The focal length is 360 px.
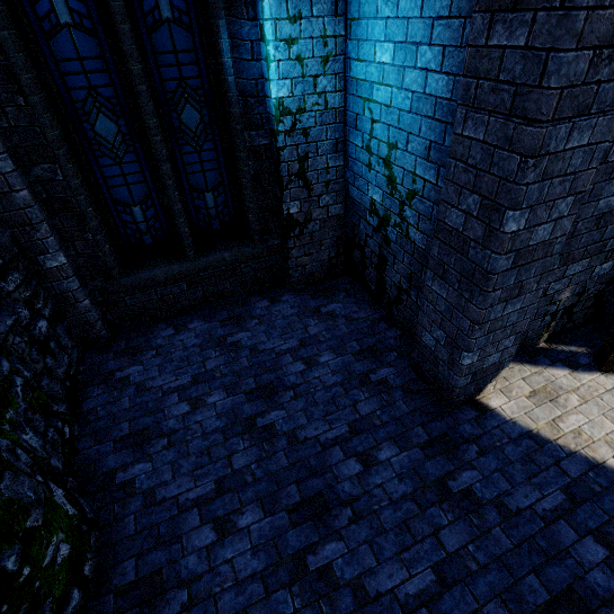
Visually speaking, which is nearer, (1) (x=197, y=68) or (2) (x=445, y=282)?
(2) (x=445, y=282)

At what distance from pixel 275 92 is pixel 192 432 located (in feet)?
13.4

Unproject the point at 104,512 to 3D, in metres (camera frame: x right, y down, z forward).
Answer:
(-1.93, 1.96, 3.50)

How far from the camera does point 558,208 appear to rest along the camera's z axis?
278cm

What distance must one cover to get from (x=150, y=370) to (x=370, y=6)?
503cm

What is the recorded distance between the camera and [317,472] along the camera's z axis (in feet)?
12.0

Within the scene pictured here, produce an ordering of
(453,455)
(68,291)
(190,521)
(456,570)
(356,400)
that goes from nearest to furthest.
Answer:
(456,570) → (190,521) → (453,455) → (356,400) → (68,291)

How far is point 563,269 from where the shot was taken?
393 cm

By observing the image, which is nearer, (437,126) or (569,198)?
(569,198)

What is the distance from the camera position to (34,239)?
421cm

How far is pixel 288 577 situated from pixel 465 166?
3.67 meters

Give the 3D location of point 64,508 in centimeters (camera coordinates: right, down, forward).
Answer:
(-203, 169, 309)

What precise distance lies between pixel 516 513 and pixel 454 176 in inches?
121

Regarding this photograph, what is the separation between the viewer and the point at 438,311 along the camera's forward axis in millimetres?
3765

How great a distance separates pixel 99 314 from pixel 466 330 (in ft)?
15.9

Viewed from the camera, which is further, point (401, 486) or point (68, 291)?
point (68, 291)

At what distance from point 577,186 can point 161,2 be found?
4.53 m

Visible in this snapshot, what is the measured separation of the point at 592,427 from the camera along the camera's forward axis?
12.6ft

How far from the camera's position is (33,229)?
163 inches

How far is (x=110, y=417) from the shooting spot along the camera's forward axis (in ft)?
14.2

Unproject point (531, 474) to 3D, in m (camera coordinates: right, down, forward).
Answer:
(2.22, 1.66, 3.50)

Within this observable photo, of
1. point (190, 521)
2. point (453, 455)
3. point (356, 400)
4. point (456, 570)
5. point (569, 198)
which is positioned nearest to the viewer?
point (569, 198)

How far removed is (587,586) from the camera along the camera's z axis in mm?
2809
